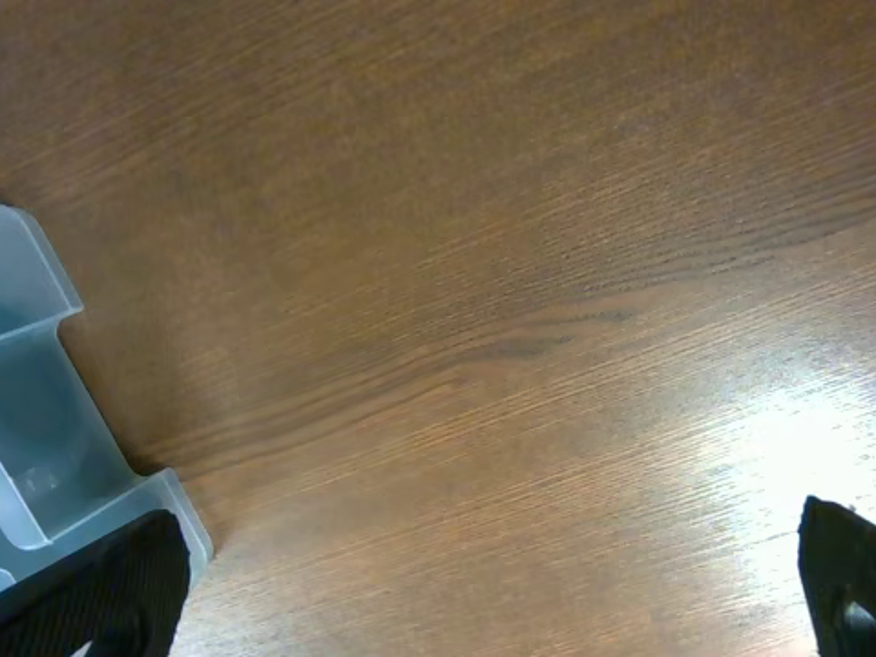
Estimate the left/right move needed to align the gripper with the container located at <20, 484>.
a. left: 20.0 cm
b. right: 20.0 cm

a. left: 20.0 cm

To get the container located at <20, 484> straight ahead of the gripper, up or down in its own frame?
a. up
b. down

b. down

